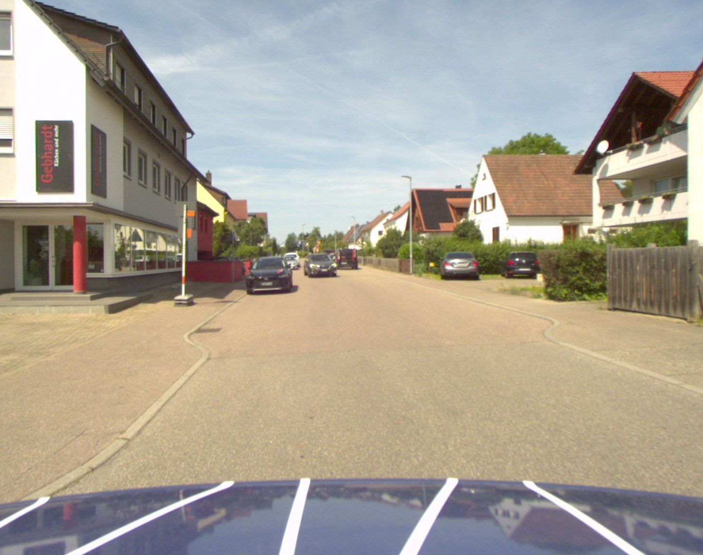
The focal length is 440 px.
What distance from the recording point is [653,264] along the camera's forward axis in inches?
363

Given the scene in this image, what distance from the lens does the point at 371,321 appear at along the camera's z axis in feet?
35.0

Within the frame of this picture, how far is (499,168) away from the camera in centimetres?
3567

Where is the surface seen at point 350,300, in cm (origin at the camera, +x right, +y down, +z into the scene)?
(-16, 78, 1525)

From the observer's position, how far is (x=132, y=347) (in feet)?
26.0

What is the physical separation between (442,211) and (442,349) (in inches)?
1866

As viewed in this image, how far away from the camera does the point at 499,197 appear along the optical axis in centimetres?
3410

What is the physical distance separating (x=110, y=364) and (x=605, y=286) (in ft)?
38.6

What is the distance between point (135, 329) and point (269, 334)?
11.0ft

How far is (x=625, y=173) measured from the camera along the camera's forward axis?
24.0 m

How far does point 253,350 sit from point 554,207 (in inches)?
1228

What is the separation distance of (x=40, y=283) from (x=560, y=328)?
15247 mm

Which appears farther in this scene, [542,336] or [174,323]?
[174,323]

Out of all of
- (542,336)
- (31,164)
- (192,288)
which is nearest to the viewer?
(542,336)

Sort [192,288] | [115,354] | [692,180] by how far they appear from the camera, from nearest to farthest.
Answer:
[115,354], [692,180], [192,288]

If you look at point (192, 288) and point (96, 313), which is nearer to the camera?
point (96, 313)

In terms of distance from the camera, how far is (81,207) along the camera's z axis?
1115cm

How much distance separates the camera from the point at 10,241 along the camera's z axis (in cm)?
1271

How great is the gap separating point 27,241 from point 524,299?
645 inches

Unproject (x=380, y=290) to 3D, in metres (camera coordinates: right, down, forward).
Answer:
(1.12, 0.53, 19.27)

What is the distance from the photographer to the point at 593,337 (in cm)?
825

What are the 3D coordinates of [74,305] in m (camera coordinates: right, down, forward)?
(-7.78, 0.78, 11.42)
